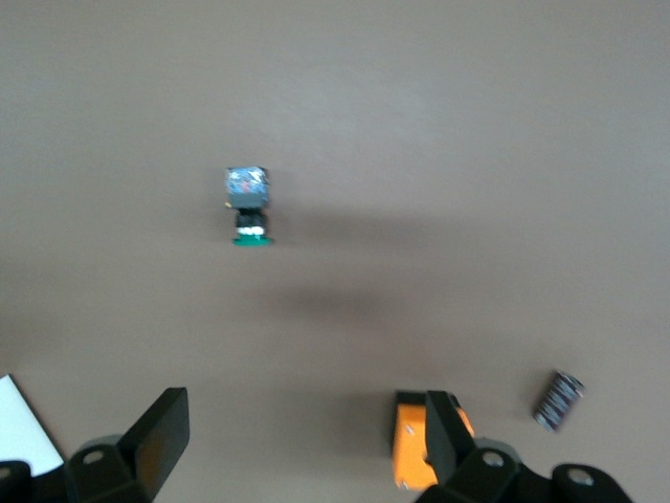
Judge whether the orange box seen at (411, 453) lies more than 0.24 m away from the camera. Yes.
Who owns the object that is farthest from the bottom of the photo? I can't tell who owns it from a photo.
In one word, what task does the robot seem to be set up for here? Picking
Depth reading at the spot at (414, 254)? I'd estimate 0.438 m.
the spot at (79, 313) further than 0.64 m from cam No.
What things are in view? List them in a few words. Black gripper fingers, orange and black object, small dark cylinder, blue-topped object with green base, white flat corner
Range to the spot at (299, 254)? Around 0.439 m.
